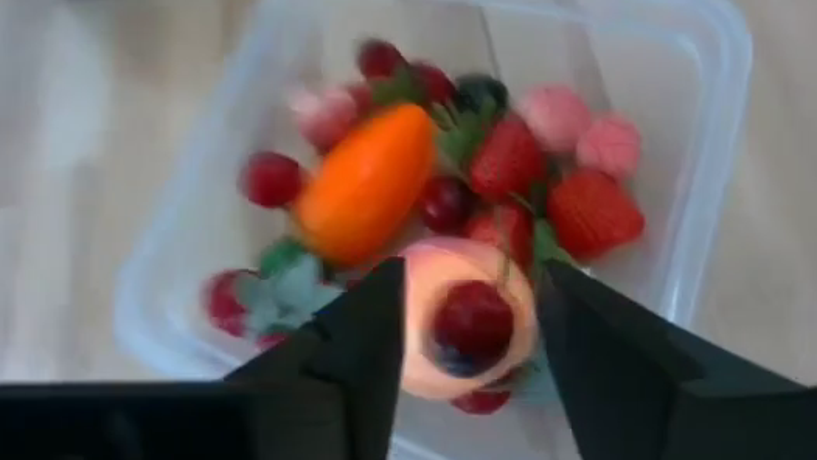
**I want to know the distance between the gripper fingertips and the red strawberry seen at column 597, row 218. In centimeters, please. Leave out the unit.**
10.5

**What's the distance between the gripper's fingertips and the cherry seen at column 448, row 199 (centimeters)? Leave out the unit.**
10.4

